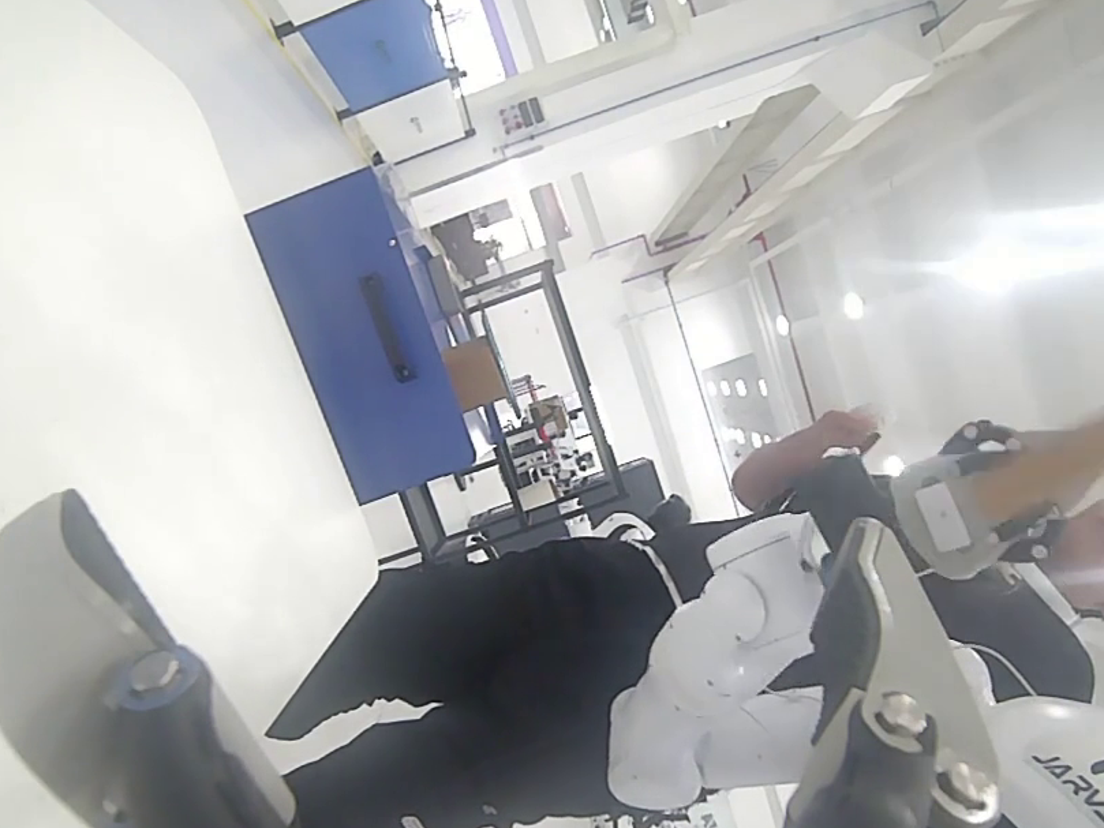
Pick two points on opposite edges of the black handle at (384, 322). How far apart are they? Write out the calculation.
Physical size ≈ 14.2 cm
Endpoints: (368, 274), (405, 382)
Size in pixels = sqrt((405 - 368)^2 + (382 - 274)^2) = 114 px
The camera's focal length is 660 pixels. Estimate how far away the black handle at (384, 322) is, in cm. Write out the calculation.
Depth = focal length * physical size / size in pixels = 660 * 14.2 / 114 = 82.2 cm
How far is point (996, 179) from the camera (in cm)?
474.7
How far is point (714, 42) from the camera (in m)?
5.34
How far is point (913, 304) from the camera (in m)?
5.79
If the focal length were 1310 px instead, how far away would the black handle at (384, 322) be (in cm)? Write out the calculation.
Depth = focal length * physical size / size in pixels = 1310 * 14.2 / 114 = 163.2 cm
